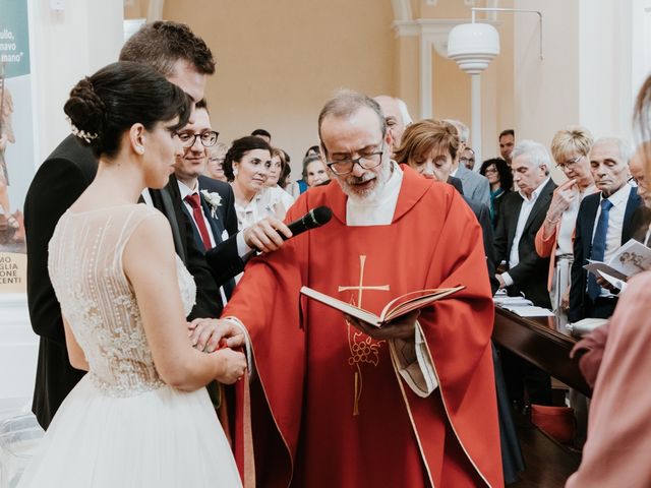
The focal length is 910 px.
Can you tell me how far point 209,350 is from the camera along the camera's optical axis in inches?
99.6

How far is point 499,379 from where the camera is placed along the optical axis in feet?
14.7

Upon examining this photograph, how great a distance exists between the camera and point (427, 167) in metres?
4.45

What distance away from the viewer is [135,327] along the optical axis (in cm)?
216

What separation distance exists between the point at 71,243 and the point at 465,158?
26.1ft

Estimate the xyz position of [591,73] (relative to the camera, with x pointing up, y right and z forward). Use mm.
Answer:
(1315, 2052, 6988)

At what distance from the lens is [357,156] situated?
2.98m

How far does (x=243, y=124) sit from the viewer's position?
580 inches

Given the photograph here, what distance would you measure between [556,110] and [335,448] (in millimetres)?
5315

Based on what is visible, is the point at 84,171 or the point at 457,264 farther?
the point at 457,264

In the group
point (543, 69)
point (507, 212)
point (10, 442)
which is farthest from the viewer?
point (543, 69)

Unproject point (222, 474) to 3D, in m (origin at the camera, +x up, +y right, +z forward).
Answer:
(-0.58, -0.26, 2.29)

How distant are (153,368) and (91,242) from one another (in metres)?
0.35

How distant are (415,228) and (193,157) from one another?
4.52 ft

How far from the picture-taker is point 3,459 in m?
3.71

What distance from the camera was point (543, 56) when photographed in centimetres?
802

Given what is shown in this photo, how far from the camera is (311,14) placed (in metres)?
14.9

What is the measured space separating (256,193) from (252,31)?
9.07 meters

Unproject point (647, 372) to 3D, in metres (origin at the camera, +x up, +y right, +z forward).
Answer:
(-0.18, 0.45, 1.26)

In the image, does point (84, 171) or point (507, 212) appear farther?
point (507, 212)

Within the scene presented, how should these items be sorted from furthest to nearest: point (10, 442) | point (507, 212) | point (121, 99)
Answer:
point (507, 212), point (10, 442), point (121, 99)

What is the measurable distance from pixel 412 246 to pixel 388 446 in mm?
663

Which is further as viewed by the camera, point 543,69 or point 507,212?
point 543,69
